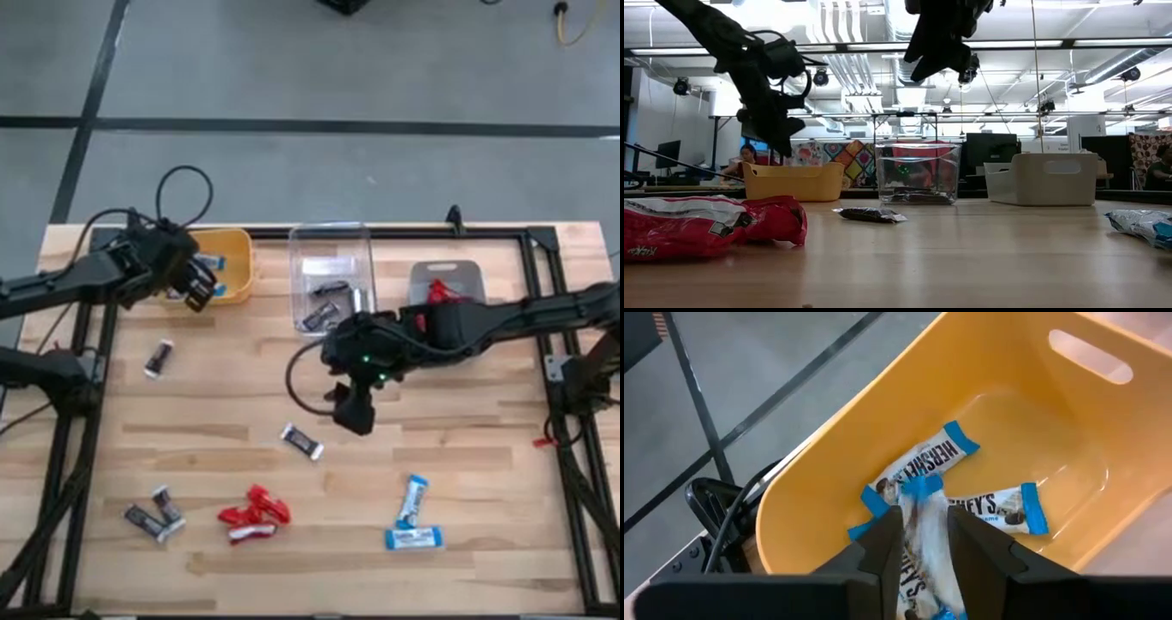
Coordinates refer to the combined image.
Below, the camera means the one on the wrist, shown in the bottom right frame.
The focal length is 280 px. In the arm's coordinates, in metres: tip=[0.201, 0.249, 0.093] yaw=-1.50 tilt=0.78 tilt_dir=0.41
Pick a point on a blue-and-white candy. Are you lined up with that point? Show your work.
Blue-and-white candy: at (919, 543)
Where the gripper would land if lowered straight down: (956, 542)
Error right in the picture ≈ -0.021 m
Error up in the picture ≈ -0.003 m
Picture right, in the arm's axes = (cos(yaw), sin(yaw)) = (cos(-1.50), sin(-1.50)) = (0.071, -0.997)
Picture up, in the arm's axes = (-sin(yaw), cos(yaw)) = (0.997, 0.071)
Move = error right × picture right + error up × picture up = -0.021 × (0.071, -0.997) + (-0.003) × (0.997, 0.071) = (-0.004, 0.021) m
Goal = tip + move = (0.201, 0.249) + (-0.004, 0.021) = (0.197, 0.270) m
Length of the move = √((-0.004)² + 0.021²) = 0.021 m
Lined up (within 0.02 m)? 0.021 ≥ 0.02, so no
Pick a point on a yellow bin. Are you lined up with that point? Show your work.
Yellow bin: at (880, 423)
Where the gripper would land if lowered straight down: (956, 542)
Error right in the picture ≈ -0.037 m
Error up in the picture ≈ 0.070 m
Picture right, in the arm's axes = (cos(yaw), sin(yaw)) = (cos(-1.50), sin(-1.50)) = (0.071, -0.997)
Picture up, in the arm's axes = (-sin(yaw), cos(yaw)) = (0.997, 0.071)
Move = error right × picture right + error up × picture up = -0.037 × (0.071, -0.997) + 0.070 × (0.997, 0.071) = (0.067, 0.042) m
Goal = tip + move = (0.201, 0.249) + (0.067, 0.042) = (0.268, 0.291) m
Length of the move = √(0.067² + 0.042²) = 0.079 m
Lined up (within 0.02 m)? 0.079 ≥ 0.02, so no
